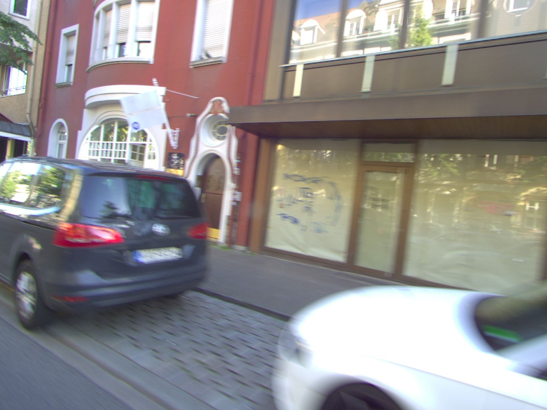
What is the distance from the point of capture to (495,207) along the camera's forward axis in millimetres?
5622

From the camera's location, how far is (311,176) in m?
7.72

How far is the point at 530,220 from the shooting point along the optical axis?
5337 mm

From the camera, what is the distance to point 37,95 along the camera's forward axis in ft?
51.4

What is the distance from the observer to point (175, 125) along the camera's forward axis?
10.3 m

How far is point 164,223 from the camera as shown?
374 centimetres

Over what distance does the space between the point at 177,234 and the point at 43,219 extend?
4.06 feet

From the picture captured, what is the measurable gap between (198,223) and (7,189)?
7.55ft

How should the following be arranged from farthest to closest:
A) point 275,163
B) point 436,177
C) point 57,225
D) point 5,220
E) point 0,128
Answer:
1. point 0,128
2. point 275,163
3. point 436,177
4. point 5,220
5. point 57,225

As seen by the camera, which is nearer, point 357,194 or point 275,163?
point 357,194

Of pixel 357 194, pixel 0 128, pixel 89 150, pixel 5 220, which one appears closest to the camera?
pixel 5 220

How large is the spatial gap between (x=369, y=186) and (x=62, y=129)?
13529 millimetres

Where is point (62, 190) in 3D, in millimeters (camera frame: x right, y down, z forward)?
(-1958, -131, 3278)

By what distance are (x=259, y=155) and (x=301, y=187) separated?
1480 millimetres

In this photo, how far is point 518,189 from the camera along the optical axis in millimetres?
5466

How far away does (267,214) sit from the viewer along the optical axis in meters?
8.30

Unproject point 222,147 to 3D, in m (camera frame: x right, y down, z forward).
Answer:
(-1.35, -1.47, 9.17)

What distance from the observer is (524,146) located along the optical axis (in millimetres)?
5452

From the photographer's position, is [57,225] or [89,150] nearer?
[57,225]

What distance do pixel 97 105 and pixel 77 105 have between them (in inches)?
71.6

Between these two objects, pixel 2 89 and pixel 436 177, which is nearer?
pixel 436 177

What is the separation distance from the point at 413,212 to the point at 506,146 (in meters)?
1.88

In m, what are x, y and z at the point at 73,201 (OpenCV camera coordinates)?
(-1.84, -0.03, 3.23)
